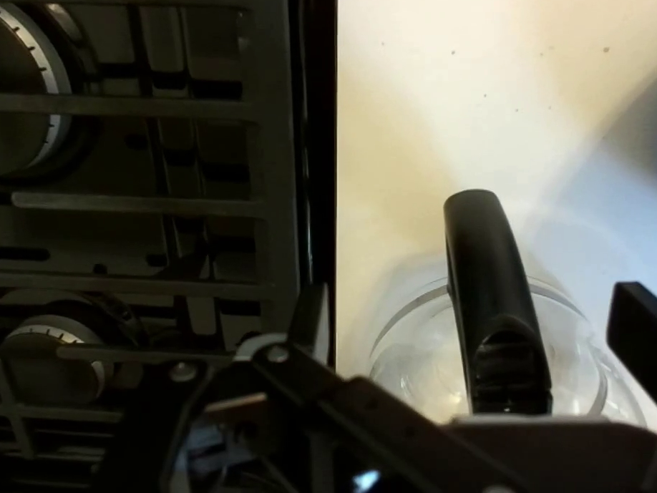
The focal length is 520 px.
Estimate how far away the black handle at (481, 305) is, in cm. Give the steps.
Real span ≈ 2.9 cm
Endpoints: (454, 311), (531, 297)
Span in the image = √((531 - 454)² + (311 - 297)²) = 78 px
Distance = focal length · real span / span in the image = 520 · 2.9 / 78 = 19.3 cm
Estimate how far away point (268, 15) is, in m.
0.234
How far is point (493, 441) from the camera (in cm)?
9.0
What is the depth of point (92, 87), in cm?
30.6
